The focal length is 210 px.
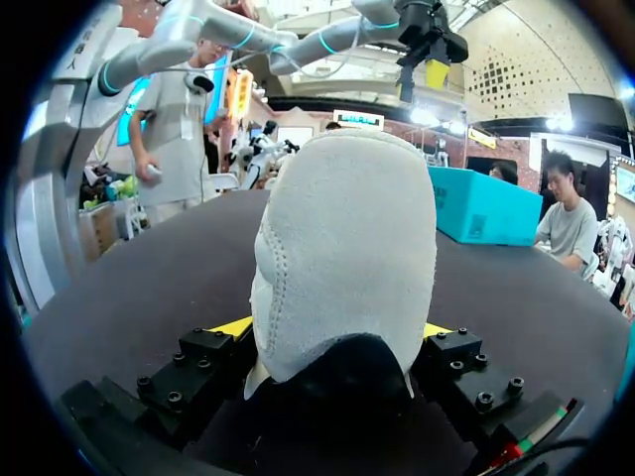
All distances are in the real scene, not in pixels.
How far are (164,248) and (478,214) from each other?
0.551 m

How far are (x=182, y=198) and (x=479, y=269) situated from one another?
102.1cm

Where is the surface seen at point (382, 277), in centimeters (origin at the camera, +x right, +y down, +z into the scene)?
(1.5, 1.0, 6.0)

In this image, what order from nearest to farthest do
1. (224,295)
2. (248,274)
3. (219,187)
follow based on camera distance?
(224,295), (248,274), (219,187)

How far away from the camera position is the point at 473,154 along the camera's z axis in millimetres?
4512

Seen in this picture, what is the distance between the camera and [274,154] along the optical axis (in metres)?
2.854

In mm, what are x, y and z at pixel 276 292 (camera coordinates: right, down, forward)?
(-17, 15, 61)

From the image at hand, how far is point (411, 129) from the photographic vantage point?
5.482 meters

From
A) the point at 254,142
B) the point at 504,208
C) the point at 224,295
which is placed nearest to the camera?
the point at 224,295

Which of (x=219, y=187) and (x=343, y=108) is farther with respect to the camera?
(x=343, y=108)

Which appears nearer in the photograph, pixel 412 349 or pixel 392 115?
pixel 412 349

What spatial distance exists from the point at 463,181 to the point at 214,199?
0.707 metres

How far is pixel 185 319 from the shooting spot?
0.432 ft

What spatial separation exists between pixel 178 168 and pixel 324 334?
962 mm

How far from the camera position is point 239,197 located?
65.4cm

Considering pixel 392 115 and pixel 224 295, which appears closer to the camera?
pixel 224 295

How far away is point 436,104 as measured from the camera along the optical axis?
459.3 centimetres

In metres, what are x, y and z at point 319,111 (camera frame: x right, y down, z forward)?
(-0.377, -4.378, 5.909)

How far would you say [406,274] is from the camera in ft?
0.203

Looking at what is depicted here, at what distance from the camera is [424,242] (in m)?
0.064

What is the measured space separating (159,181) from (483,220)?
3.511 ft

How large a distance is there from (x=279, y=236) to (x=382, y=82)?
22.921 ft

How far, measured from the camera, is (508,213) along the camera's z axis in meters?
0.328
